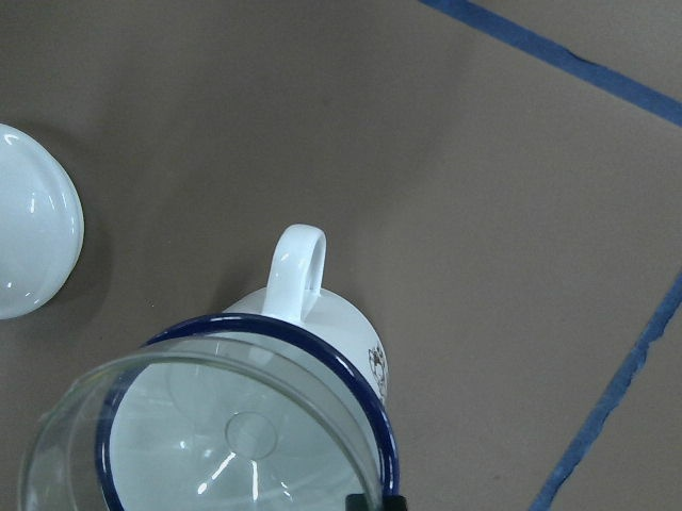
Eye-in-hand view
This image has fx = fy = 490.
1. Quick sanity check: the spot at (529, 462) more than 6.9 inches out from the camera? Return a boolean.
true
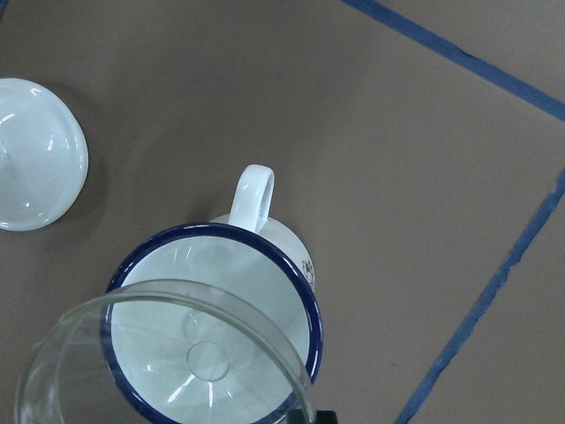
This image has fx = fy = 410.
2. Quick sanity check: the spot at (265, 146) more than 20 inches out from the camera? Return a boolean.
false
